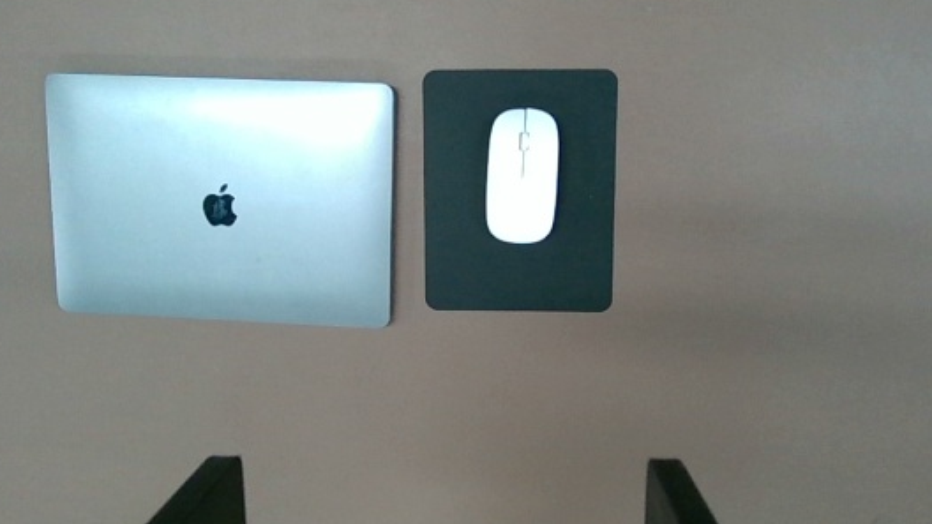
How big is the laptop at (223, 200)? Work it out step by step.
True span ≈ 30.4 cm
Opposite edges: (52, 195), (390, 205)
Span in the image = √((390 - 52)² + (205 - 195)²) = 338 px
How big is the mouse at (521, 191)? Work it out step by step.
True span ≈ 11.4 cm
Opposite edges: (518, 243), (526, 107)
Span in the image = √((526 - 518)² + (243 - 107)²) = 136 px
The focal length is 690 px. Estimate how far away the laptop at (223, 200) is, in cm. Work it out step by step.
Distance = focal length · true span / span in the image = 690 · 30.4 / 338 = 62.1 cm
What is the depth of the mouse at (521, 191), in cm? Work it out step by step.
Distance = focal length · true span / span in the image = 690 · 11.4 / 136 = 57.8 cm
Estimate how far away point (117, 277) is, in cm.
61.0
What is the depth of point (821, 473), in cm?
61.8
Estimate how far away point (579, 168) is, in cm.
58.7
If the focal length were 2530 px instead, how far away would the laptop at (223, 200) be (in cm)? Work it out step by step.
Distance = focal length · true span / span in the image = 2530 · 30.4 / 338 = 227.6 cm
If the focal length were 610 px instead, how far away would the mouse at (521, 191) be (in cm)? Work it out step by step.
Distance = focal length · true span / span in the image = 610 · 11.4 / 136 = 51.1 cm
